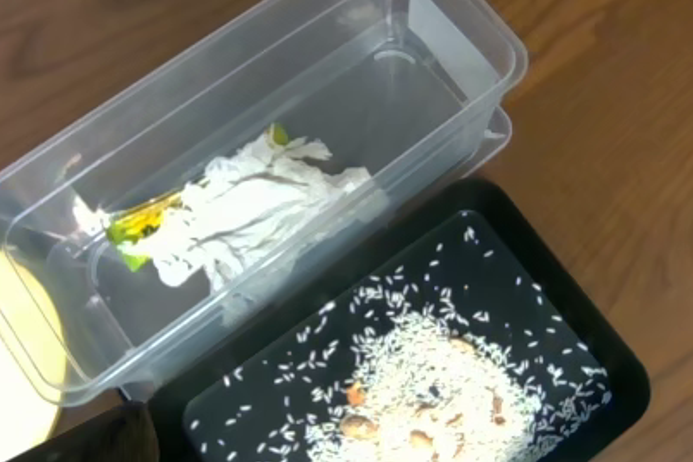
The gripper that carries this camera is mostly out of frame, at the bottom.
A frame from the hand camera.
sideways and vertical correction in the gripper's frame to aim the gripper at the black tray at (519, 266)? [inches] Go 2.6 in right and 4.2 in down.
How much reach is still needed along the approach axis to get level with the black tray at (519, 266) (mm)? Something like 289 mm.
